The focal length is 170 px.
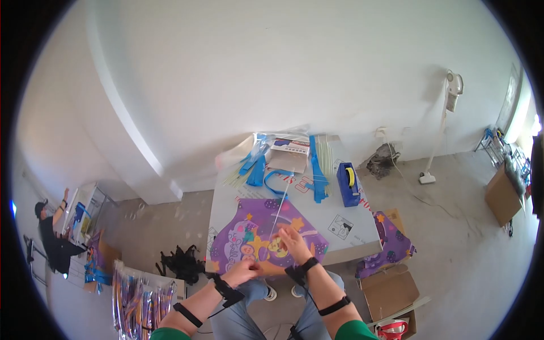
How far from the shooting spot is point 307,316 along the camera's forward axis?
456mm

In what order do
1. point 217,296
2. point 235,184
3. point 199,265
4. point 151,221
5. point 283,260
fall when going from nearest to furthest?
point 217,296 < point 283,260 < point 235,184 < point 199,265 < point 151,221

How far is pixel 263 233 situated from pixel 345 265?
0.65 metres

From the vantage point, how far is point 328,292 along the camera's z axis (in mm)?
370

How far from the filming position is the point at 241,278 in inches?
15.91

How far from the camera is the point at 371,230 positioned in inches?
26.30

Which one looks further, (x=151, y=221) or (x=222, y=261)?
(x=151, y=221)

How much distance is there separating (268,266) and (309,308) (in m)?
0.24

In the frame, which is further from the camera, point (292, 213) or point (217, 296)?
point (292, 213)

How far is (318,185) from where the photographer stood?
841mm

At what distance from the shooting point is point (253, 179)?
89.1 centimetres

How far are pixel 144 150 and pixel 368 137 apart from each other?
1.62 metres

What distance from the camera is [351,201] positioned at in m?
0.74

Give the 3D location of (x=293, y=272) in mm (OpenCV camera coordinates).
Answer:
(43, 271, 424)

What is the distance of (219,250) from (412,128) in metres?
1.56

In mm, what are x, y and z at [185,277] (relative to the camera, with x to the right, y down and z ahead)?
(-659, 731, 945)

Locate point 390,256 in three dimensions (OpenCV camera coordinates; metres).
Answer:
(0.695, 0.504, 0.821)

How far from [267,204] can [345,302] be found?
552 millimetres

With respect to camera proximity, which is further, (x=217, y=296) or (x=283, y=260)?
(x=283, y=260)

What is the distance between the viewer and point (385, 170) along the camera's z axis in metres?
1.37

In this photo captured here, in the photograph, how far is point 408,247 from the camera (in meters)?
0.82

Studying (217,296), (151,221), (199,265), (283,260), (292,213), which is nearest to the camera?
(217,296)

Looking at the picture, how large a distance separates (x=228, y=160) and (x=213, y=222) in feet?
1.23
